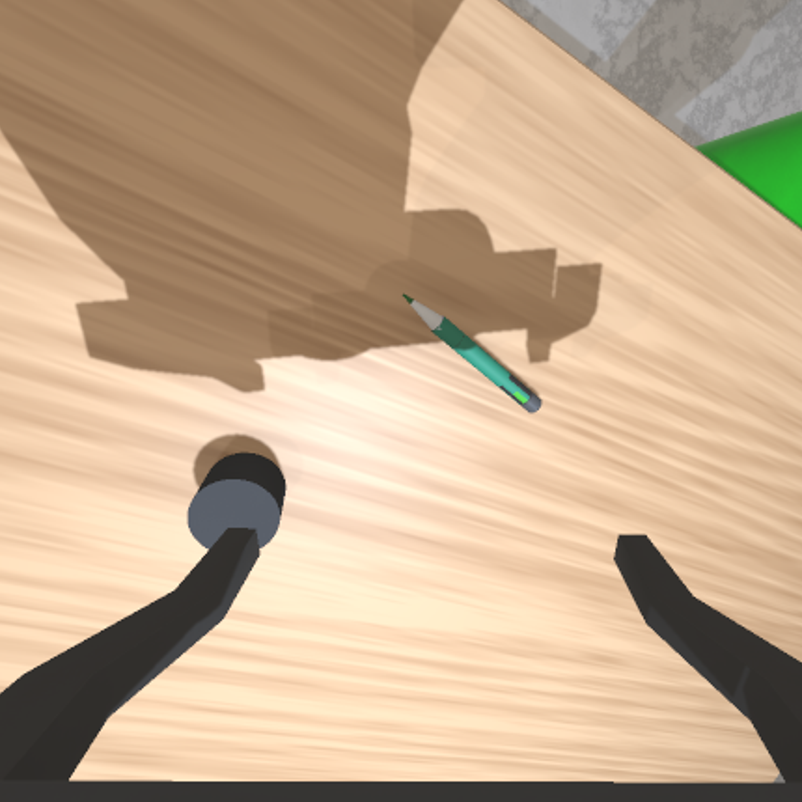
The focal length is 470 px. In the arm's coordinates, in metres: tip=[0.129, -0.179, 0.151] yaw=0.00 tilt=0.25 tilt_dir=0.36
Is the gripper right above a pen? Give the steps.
Pen: at (476, 357)
Going straight down, the gripper lands at: (394, 435)
Error right in the image ~ 0.038 m
Error up in the image ~ 0.040 m
Image right, in the arm's axes = (cos(yaw), sin(yaw)) = (cos(0.00), sin(0.00)) = (1.000, 0.000)
Image up, in the arm's axes = (-sin(yaw), cos(yaw)) = (0.000, 1.000)
Move = error right * image right + error up * image up = 0.038 * (1.000, 0.000) + 0.040 * (0.000, 1.000) = (0.038, 0.040) m
New position = tip + move = (0.129, -0.179) + (0.038, 0.040) = (0.167, -0.139) m
Distance to move = sqrt(0.038**2 + 0.040**2) = 0.055 m
Lined up (within 0.02 m)? 0.055 >= 0.02, so no
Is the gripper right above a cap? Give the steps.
Cap: at (237, 498)
Going straight down, the gripper lands at: (394, 435)
Error right in the image ~ -0.070 m
Error up in the image ~ -0.014 m
Image right, in the arm's axes = (cos(yaw), sin(yaw)) = (cos(0.00), sin(0.00)) = (1.000, 0.000)
Image up, in the arm's axes = (-sin(yaw), cos(yaw)) = (0.000, 1.000)
Move = error right * image right + error up * image up = -0.070 * (1.000, 0.000) + (-0.014) * (0.000, 1.000) = (-0.070, -0.014) m
New position = tip + move = (0.129, -0.179) + (-0.070, -0.014) = (0.059, -0.193) m
Distance to move = sqrt((-0.070)**2 + (-0.014)**2) = 0.071 m
Lined up (within 0.02 m)? 0.071 >= 0.02, so no
